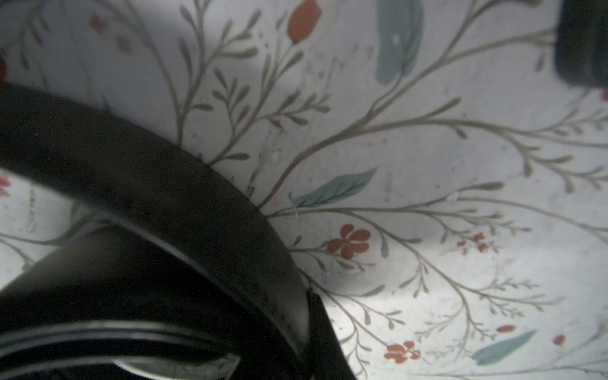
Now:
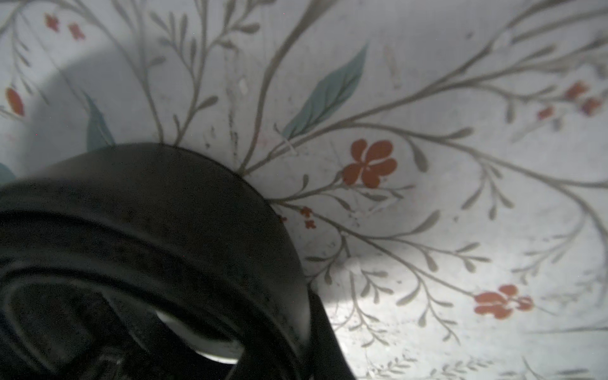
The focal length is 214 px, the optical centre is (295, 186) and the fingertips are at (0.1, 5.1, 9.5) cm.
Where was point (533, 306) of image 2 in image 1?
[420, 357]
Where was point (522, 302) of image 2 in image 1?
[414, 353]
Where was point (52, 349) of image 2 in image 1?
out of view
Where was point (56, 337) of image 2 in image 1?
out of view
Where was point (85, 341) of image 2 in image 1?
out of view
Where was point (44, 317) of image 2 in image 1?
out of view
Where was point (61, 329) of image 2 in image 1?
out of view
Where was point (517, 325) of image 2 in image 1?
[407, 368]
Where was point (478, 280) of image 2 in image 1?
[393, 335]
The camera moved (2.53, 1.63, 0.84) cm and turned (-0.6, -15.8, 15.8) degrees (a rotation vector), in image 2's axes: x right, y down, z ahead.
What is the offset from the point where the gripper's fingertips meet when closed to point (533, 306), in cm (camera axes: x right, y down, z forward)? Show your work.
Same point in image 1: (420, 357)
Lens distortion: small, but non-square pixels can throw off triangulation
Depth by eye ≈ 8.0 cm
Right of the camera ≈ 9.0 cm
Down from the camera ≈ 4.2 cm
Offset = (right, down, depth) - fingertips = (9.0, 4.2, 8.0) - (0.1, 5.1, 9.5) = (8.9, -0.9, -1.5) cm
Between the fingers? no
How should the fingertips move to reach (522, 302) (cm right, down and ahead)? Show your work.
Same point in image 1: (414, 353)
Lens distortion: small
Corrected for the turn = (414, 353) rotated by (0.6, 15.8, -15.8) degrees = (564, 336)
Disparity in x = 564 - 522 = 42 px
Pixels from centre = 564 - 295 = 269 px
Depth = (focal length * move right - pixels from centre * move ahead) / disparity = (214 * 2.53 - 269 * 0.84) / 42 = (541.42 - 225.96) / 42 = 315.46 / 42 = 7.5 cm
Right of the camera ≈ 8.0 cm
Down from the camera ≈ 3.8 cm
Offset = (right, down, depth) - fingertips = (8.0, 3.8, 7.5) - (0.1, 5.1, 9.5) = (7.9, -1.3, -2.0) cm
Between the fingers? no
